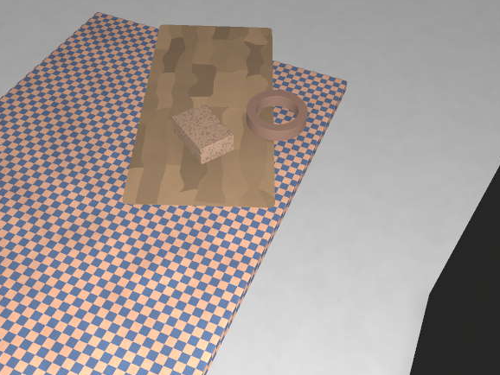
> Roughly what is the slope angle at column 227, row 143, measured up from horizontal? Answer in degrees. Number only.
89
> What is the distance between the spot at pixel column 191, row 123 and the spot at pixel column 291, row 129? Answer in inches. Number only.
6.8
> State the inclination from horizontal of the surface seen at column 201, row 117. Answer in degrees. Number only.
0
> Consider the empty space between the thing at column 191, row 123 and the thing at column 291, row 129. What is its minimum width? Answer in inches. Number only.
2.1
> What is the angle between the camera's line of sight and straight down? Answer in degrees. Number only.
41
